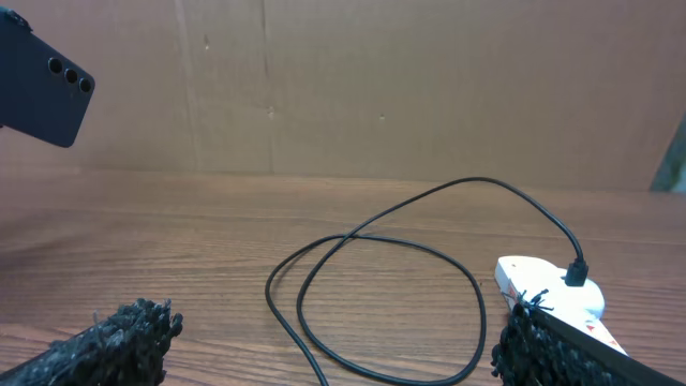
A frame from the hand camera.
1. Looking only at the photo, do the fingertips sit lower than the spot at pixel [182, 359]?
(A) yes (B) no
(B)
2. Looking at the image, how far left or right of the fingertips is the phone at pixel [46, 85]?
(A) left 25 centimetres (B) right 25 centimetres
(A)
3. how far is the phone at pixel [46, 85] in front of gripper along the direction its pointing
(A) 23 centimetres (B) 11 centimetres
(A)
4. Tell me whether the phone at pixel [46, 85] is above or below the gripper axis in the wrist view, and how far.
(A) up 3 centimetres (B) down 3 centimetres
(A)
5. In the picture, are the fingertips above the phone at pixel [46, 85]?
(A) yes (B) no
(B)
